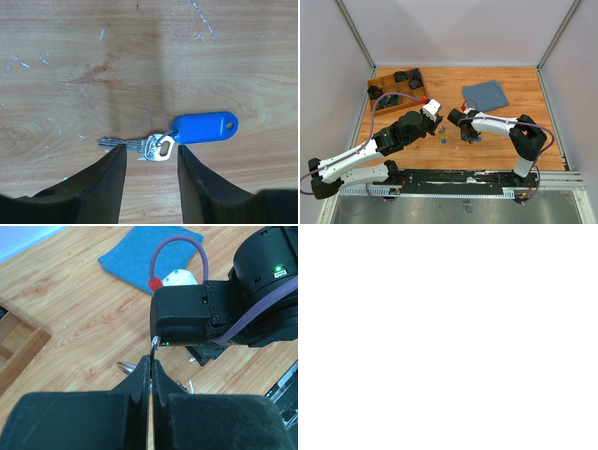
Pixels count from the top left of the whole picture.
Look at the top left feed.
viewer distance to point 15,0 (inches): 4.6
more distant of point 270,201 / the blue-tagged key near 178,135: blue-tagged key near 178,135
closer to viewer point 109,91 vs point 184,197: point 184,197
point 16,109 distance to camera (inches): 5.7
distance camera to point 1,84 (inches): 5.4
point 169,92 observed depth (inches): 5.8
